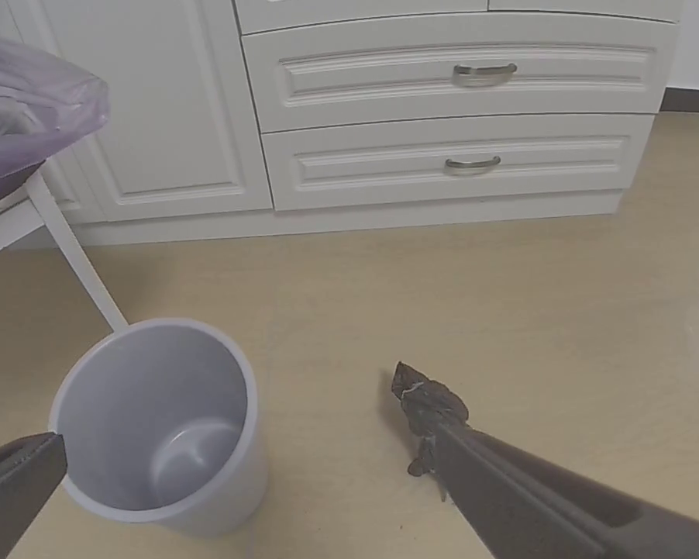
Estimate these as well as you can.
quick check: the spot at (x=94, y=170) or the spot at (x=422, y=230) closer to cam?
spot at (x=94, y=170)
quick check: the spot at (x=599, y=288) or the spot at (x=373, y=85) closer to cam?
spot at (x=373, y=85)
quick check: the spot at (x=401, y=254) or the spot at (x=112, y=393) closer to cam?
spot at (x=112, y=393)
The spot at (x=380, y=360): less than 99 centimetres from camera? Yes or no?
yes
